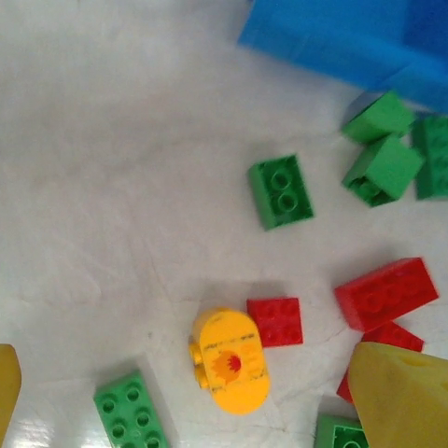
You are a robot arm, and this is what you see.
> Measure how far the green brick located at x=384, y=172 is from the gripper's fingertips. Measure in inches.
9.0
> Determine the lateral and vertical displacement of the end effector required to align it with the green lego located at x=124, y=405 in the end effector's frame. Measure in inches. Positive means right and up.
(-1.4, -5.1)
> How far must the arm move sideways so the gripper is aligned with the blue bin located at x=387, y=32 (inches)? Positive means right.
6.9
> how far till the fingertips are even with the green lego located at x=124, y=405
Measure in inches.
3.5
> Give the along-axis distance from the fingertip plane to the blue bin. Measure in inches.
10.9
